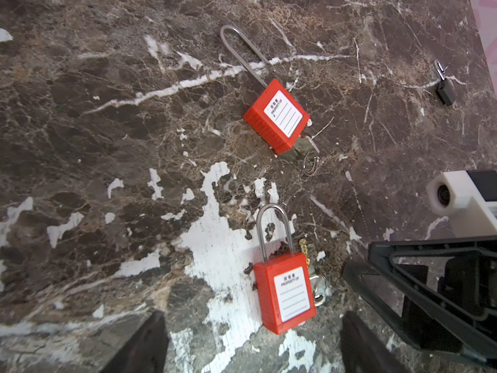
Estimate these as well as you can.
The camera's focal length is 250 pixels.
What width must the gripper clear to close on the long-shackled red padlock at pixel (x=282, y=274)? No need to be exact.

4cm

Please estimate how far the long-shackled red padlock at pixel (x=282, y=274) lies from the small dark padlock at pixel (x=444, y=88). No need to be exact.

38cm

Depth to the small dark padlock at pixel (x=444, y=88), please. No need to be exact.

38cm

